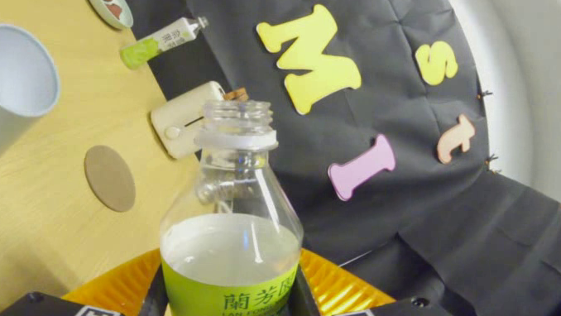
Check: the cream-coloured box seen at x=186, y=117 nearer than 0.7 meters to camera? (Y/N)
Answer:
Y.
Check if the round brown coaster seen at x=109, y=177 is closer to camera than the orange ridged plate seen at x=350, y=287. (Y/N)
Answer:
N.
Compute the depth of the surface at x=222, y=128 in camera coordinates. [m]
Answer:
About 0.097 meters from the camera.
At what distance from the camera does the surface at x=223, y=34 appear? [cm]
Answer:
69.2 centimeters or so.
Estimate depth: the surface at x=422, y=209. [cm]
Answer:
Its depth is about 102.2 centimeters.
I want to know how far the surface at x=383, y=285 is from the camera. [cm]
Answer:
Close to 83.0 centimeters.
